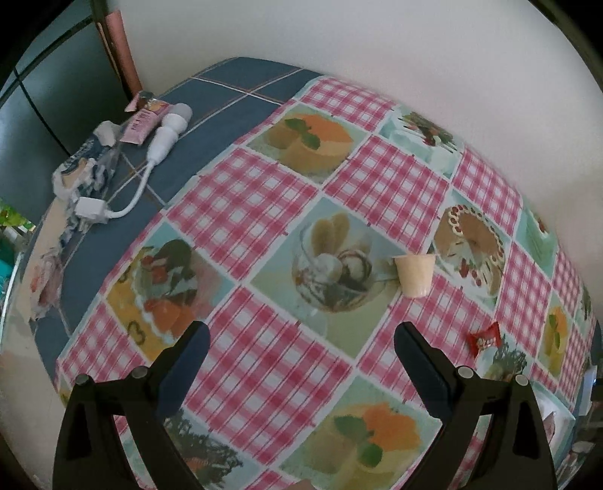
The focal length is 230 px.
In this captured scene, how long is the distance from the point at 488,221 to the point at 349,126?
8.93 inches

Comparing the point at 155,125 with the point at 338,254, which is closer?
the point at 338,254

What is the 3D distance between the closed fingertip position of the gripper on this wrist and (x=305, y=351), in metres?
0.068

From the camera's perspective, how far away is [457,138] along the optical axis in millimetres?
267

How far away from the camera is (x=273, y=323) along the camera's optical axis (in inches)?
7.52

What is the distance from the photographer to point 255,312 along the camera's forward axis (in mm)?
194

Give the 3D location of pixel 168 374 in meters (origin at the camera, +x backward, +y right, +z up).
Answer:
(-0.065, -0.047, -0.041)

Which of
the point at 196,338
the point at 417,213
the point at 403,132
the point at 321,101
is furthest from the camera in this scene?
the point at 321,101

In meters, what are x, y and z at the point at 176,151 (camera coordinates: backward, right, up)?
(-0.264, -0.173, 0.150)

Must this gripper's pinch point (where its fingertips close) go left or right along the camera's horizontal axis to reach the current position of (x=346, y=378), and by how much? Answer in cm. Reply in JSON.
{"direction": "right", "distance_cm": 3.9}

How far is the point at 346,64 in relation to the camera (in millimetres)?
305

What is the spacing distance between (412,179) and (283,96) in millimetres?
244

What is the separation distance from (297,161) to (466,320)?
0.258 m

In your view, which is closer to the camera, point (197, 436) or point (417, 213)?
point (197, 436)

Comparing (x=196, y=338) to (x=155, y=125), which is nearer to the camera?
(x=196, y=338)

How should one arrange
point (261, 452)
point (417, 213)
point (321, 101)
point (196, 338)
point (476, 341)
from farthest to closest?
1. point (321, 101)
2. point (417, 213)
3. point (476, 341)
4. point (261, 452)
5. point (196, 338)

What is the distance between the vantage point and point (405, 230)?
0.225 m

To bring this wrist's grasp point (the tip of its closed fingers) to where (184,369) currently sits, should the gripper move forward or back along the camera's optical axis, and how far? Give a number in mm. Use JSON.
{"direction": "back", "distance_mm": 53}

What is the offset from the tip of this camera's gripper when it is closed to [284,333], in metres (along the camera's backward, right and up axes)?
(-0.058, -0.013, -0.027)

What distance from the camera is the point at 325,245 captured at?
21.7 cm

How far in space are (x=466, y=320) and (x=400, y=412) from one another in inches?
4.56

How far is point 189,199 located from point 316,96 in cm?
24.1

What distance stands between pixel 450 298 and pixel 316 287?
0.465 ft

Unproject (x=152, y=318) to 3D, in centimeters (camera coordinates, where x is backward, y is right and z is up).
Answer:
(-18.7, -14.4, -5.8)

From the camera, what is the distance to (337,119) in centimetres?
27.8

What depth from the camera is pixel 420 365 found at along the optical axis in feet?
0.258

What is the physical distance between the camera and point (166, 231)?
0.220 m
